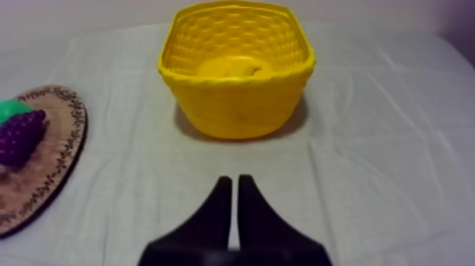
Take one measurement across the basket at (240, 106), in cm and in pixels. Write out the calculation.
Real size: about 16.6 cm
Edges: (157, 69), (313, 69)
Size in pixels = 313 - 157 = 156 px
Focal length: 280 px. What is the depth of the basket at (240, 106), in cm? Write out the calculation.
Depth = focal length * real size / size in pixels = 280 * 16.6 / 156 = 29.8 cm
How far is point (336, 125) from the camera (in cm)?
36.4
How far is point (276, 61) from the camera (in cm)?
43.5
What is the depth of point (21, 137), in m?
0.29
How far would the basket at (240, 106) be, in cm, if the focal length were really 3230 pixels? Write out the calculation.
Depth = focal length * real size / size in pixels = 3230 * 16.6 / 156 = 343.7 cm
